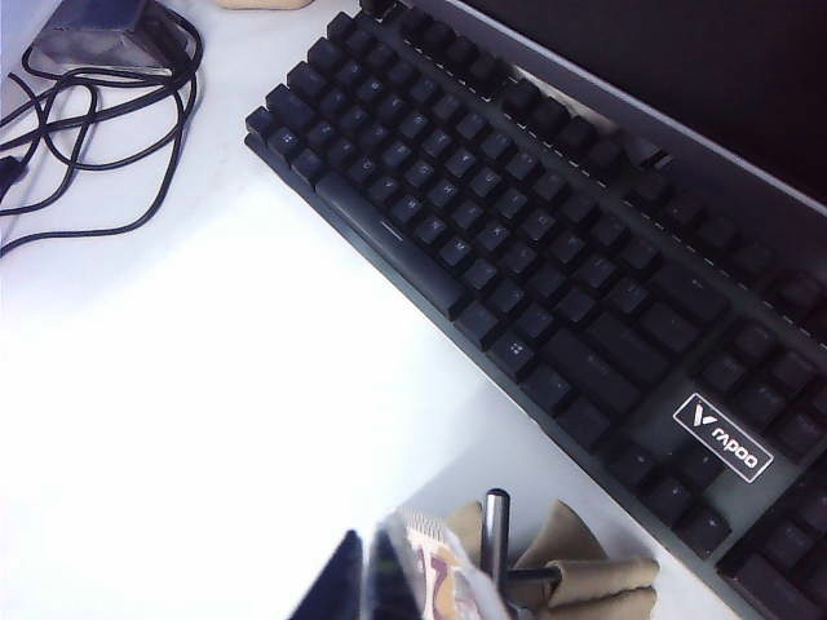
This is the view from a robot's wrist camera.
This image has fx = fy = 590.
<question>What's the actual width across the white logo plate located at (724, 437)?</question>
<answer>1.6 centimetres</answer>
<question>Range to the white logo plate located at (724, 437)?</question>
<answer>26.1 centimetres</answer>
